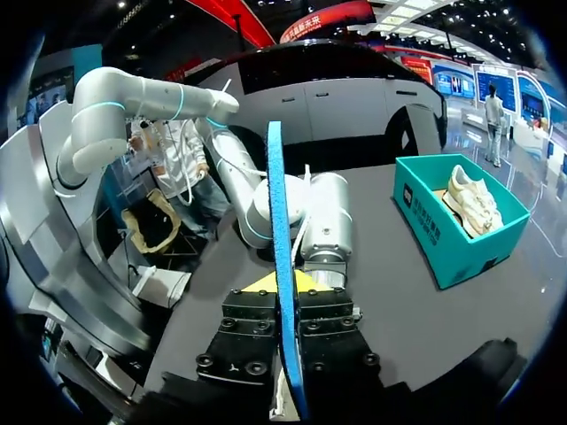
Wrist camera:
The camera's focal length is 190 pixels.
The photo places the surface at <221, 127> at a depth of 50.5 centimetres.
The camera is separated from the surface at <414, 340> by 20.7 centimetres.
From the lens, the surface at <415, 208> is about 39.9 centimetres away.
Between the surface at <202, 203> and the surface at <282, 89>, the nearer to the camera turns out to be the surface at <202, 203>.
